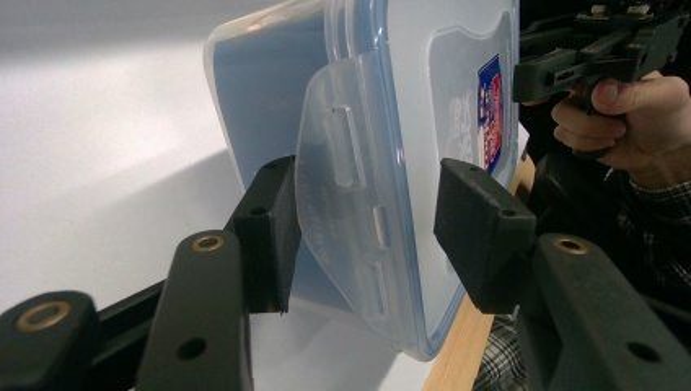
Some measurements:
I'd like the distance from the camera to the surface at (295,162). Report lengths in inches. Number only.
4
I'd like the distance from the camera to the surface at (114,147). Report lengths in inches. Number only.
6
I'd like the distance from the camera to the surface at (377,349). Report lengths in inches. Number only.
7
I'd like the distance from the camera to the surface at (147,238). Report lengths in inches. Number only.
5
I'd like the distance from the camera to the surface at (356,377). Report lengths in inches. Number only.
6
I'd like the distance from the camera to the surface at (564,79). Report lengths in inches. Number only.
8
